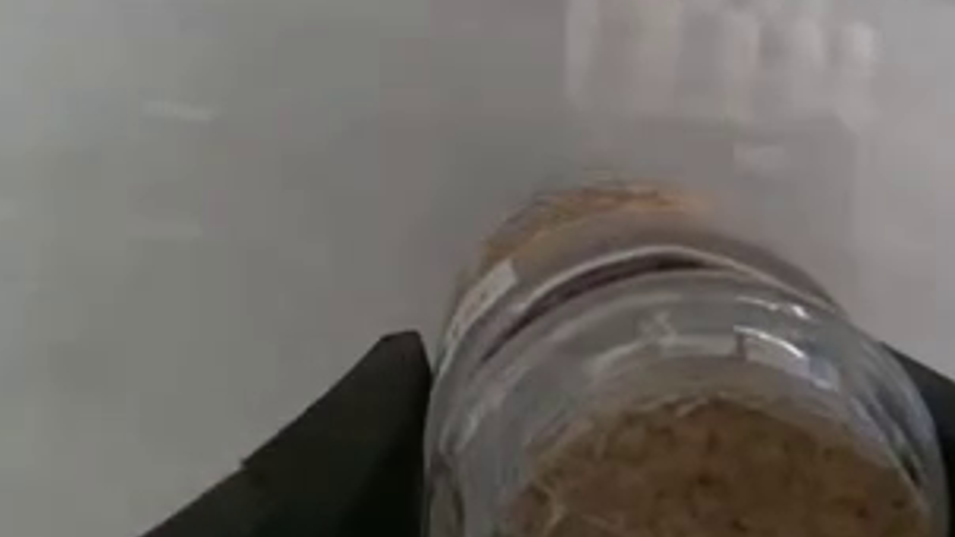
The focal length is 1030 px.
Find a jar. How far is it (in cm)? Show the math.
Pixel: (662, 361)
Endpoints: (428, 476), (940, 476)
Span in pixels = 940 - 428 = 512 px
True span: about 3.8 cm
Distance from the camera = focal length * true span / span in pixels = 1030 * 3.8 / 512 = 7.6 cm
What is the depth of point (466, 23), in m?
0.125
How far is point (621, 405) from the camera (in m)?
0.072
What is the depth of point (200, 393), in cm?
12.9
